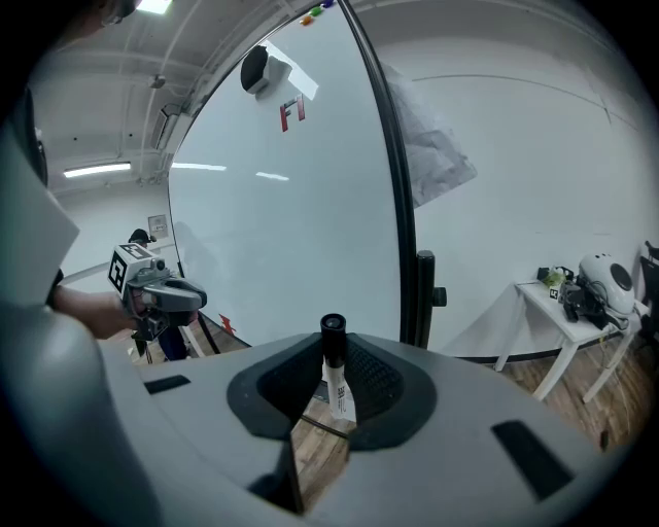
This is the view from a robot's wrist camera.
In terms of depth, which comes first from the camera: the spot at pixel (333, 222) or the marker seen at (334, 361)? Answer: The marker seen at (334, 361).
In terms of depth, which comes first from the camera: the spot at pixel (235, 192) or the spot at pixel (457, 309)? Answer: The spot at pixel (235, 192).
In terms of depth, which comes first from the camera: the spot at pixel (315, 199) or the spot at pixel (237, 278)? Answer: The spot at pixel (315, 199).
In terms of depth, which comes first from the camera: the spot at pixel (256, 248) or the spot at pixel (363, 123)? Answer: The spot at pixel (363, 123).
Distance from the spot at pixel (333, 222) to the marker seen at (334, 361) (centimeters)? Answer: approx 17.1 centimetres
